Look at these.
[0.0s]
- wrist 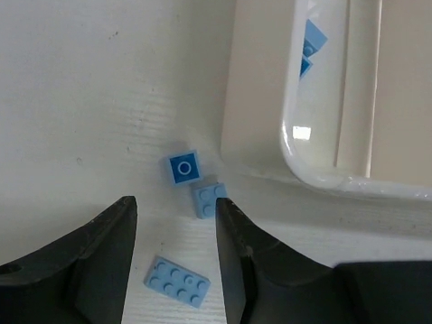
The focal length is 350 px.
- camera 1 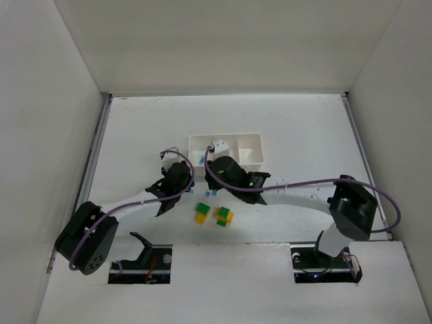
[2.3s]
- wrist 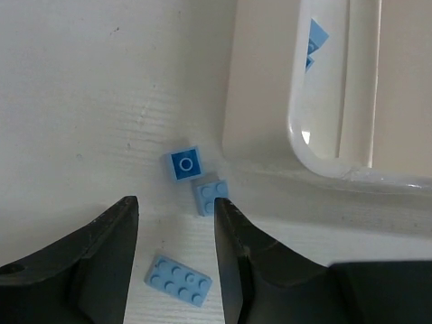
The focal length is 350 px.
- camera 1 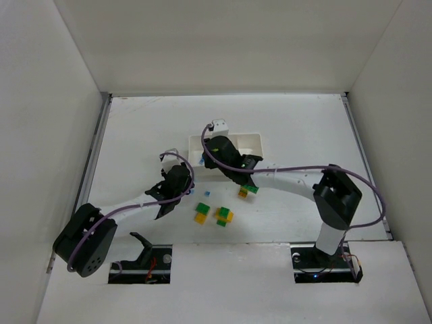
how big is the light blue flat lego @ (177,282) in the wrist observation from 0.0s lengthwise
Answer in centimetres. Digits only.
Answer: 3.4
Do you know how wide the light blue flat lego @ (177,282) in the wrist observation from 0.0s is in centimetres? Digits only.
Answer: 1.6
